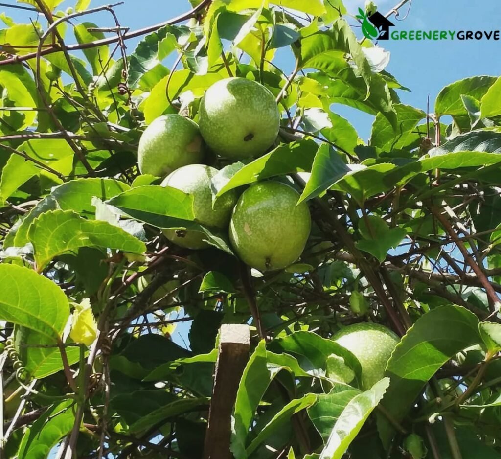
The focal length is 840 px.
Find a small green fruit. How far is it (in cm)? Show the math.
Pixel: (269, 225)
Endpoints: (264, 269), (275, 182)
Apparent size = sqrt((275 - 264)^2 + (269 - 182)^2) = 88 px
True size ≈ 7.2 cm
Depth = focal length * true size / apparent size = 840 * 7.2 / 88 = 68.7 cm
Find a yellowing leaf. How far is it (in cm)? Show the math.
Pixel: (83, 324)
Endpoints: (83, 299), (83, 343)
Apparent size = 343 - 299 = 44 px
True size ≈ 3.4 cm
Depth = focal length * true size / apparent size = 840 * 3.4 / 44 = 64.9 cm
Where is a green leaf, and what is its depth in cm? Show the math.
Pixel: (424, 357)
Endpoints: (377, 423), (462, 308)
Apparent size = sqrt((462 - 377)^2 + (423 - 308)^2) = 143 px
True size ≈ 10.4 cm
Depth = focal length * true size / apparent size = 840 * 10.4 / 143 = 61.1 cm
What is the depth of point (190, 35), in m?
0.875
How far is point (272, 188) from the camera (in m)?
0.696
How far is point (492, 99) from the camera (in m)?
0.759
